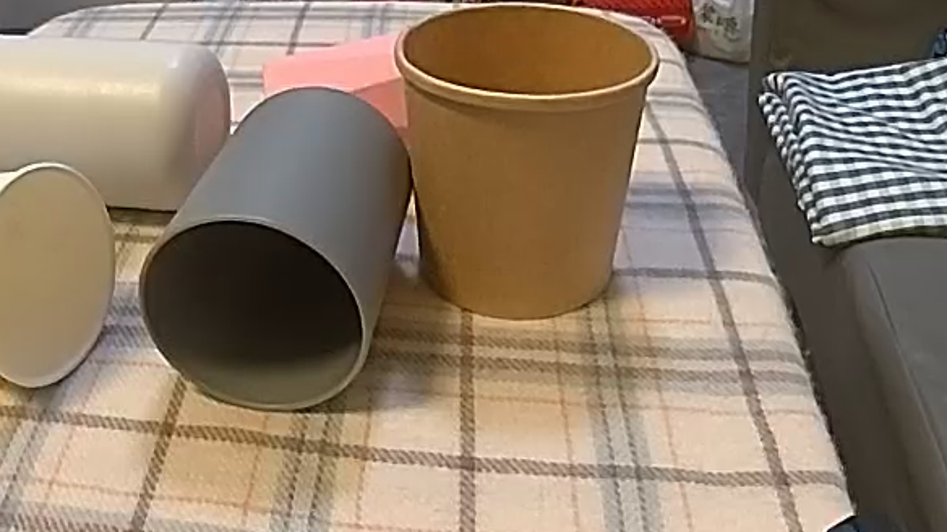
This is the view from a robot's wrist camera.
> If I push the grey cup near (258, 294) from its left side, will it move toward the centre or away from the centre of the photo?
Toward the centre.
> If you slide a sheet of paper up over the printed photo from its bottom edge, which of the brown paper cup near (501, 177) or the grey cup near (258, 294) gets hidden first?
The grey cup.
> If a pointer moved straight across the picture from left to right, would it pass the grey cup near (258, 294) before the brown paper cup near (501, 177)?
Yes.
